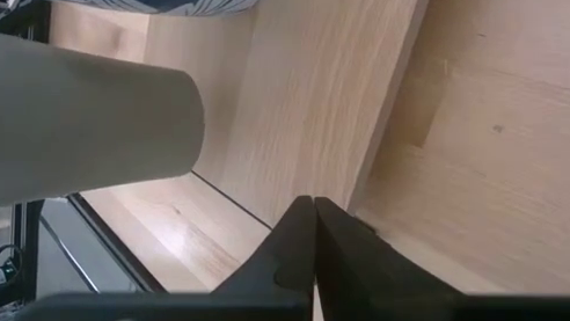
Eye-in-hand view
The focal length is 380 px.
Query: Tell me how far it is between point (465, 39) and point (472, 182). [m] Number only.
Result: 0.069
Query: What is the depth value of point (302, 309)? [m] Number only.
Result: 0.037
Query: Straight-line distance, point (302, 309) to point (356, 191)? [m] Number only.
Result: 0.157
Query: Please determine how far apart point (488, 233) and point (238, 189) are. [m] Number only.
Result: 0.140
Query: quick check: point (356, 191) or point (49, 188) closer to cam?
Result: point (49, 188)
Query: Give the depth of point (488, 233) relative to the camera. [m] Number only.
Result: 0.187
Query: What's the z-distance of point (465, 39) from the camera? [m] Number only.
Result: 0.181
